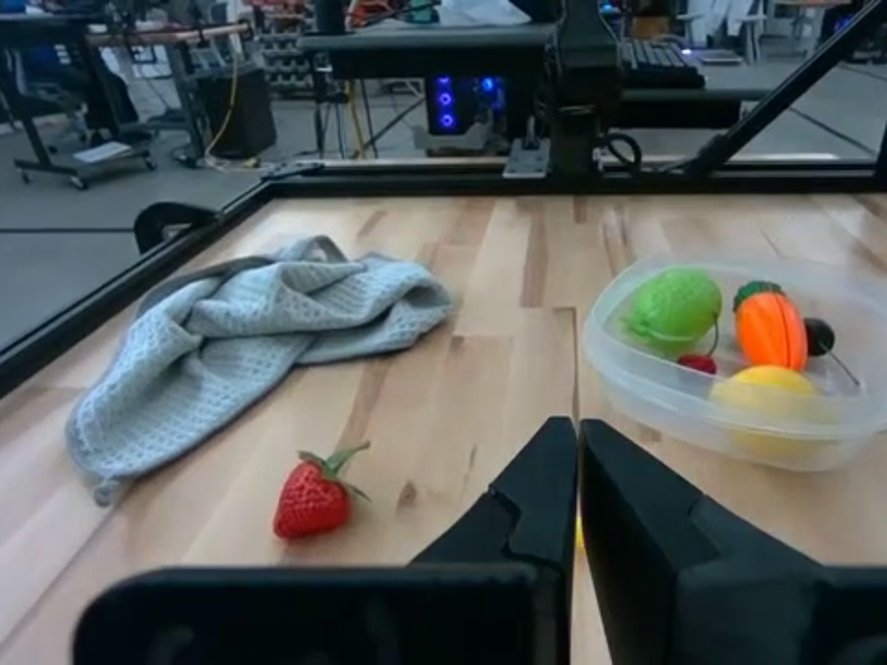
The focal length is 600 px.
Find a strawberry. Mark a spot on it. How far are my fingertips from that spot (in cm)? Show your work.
Where the fingertips would meet: pixel (576, 443), depth ~ 11.0 cm
Strawberry: pixel (311, 499), depth ~ 26.8 cm
Ahead = object depth - fingertip depth = 26.8 - 11.0 = 15.8 cm
Right of the fingertips ~ -10.4 cm
Down from the fingertips ~ 5.3 cm
Total distance = sqrt(ahead**2 + right**2 + down**2) = sqrt(15.8**2 + (-10.4)**2 + 5.3**2) = 19.6 cm
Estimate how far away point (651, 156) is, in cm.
72.3
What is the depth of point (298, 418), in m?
0.348
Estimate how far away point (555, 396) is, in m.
0.355
